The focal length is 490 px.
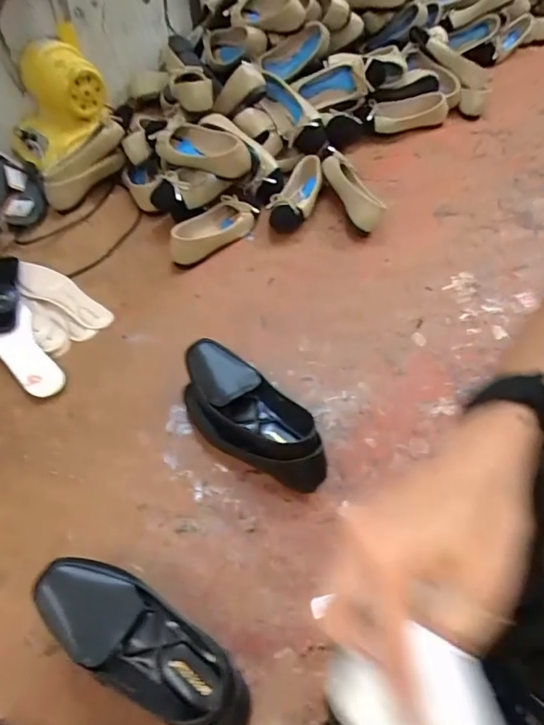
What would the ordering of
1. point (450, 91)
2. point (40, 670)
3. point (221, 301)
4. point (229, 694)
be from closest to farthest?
point (229, 694) → point (40, 670) → point (221, 301) → point (450, 91)

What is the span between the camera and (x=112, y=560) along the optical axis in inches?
22.67

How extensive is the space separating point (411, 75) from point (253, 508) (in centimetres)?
106.5

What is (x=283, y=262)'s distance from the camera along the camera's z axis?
898mm

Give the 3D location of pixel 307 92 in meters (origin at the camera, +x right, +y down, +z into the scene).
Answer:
(0.079, -0.606, 1.088)

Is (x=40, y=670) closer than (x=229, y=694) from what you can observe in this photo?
No

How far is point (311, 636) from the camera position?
0.535m

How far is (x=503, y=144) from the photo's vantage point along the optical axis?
1.130 metres

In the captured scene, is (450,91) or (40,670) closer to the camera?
(40,670)

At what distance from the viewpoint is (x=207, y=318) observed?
812 millimetres

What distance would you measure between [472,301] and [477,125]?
22.65 inches

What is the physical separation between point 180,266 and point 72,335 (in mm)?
227

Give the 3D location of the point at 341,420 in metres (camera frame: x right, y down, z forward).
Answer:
(0.100, 0.084, 0.700)

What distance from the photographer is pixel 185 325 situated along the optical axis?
31.51 inches

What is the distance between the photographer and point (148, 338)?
78.7cm

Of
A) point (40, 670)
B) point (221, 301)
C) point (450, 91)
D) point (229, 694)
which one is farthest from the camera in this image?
point (450, 91)

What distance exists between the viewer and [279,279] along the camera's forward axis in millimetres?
873

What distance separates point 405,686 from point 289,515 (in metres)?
0.401

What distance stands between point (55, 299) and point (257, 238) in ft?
1.249

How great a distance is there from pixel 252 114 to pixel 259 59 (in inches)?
9.42

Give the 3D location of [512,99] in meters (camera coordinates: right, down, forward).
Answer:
(0.609, -0.666, 1.229)

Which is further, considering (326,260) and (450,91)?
(450,91)

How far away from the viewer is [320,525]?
608 mm
